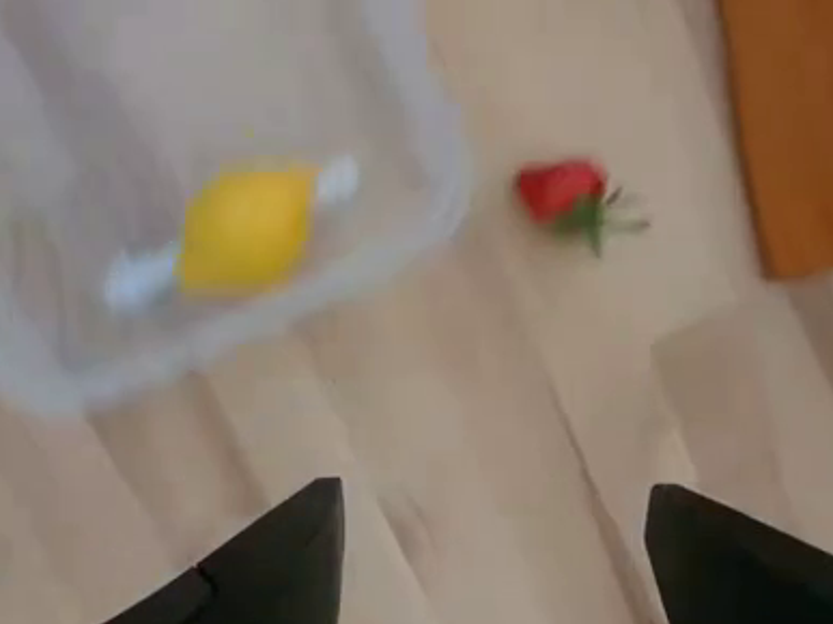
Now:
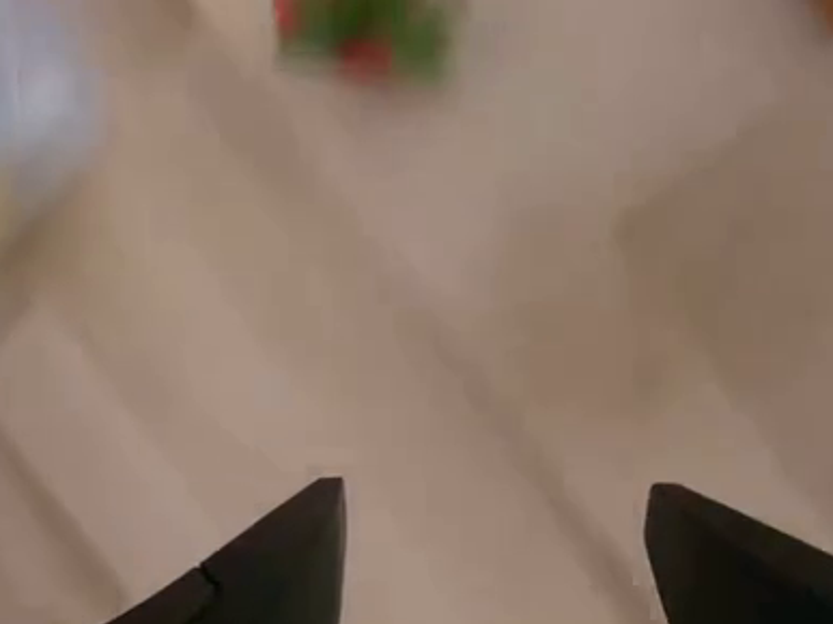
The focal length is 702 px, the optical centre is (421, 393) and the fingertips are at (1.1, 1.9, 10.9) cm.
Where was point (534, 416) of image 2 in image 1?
[593, 461]
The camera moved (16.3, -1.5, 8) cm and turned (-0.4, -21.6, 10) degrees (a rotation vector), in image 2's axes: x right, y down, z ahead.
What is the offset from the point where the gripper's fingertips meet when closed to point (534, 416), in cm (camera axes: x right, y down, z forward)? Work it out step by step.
Same point in image 1: (593, 461)
Lens distortion: small
With the camera's turn undone = (593, 461) rotated by (0.4, 21.6, -10) degrees = (929, 406)
Shift in x = 929 - 534 = 395 px
Pixels from centre = 929 - 421 = 508 px
Depth = (focal length * move right - pixels from centre * move ahead) / shift = (702 * 16.3 - 508 * 8) / 395 = (11442.6 - 4064) / 395 = 7378.6 / 395 = 18.7 cm
Right of the camera = (x - centre x) * depth / focal length = (534 - 421) * 18.7 / 702 = 3.0 cm
Down from the camera = (y - centre y) * depth / focal length = (416 - 393) * 18.7 / 702 = 0.6 cm
From the fingertips = (right, down, depth) - fingertips = (3.0, 0.6, 18.7) - (1.1, 1.9, 10.9) = (1.9, -1.3, 7.8) cm
Would the fingertips close on that exact spot? no
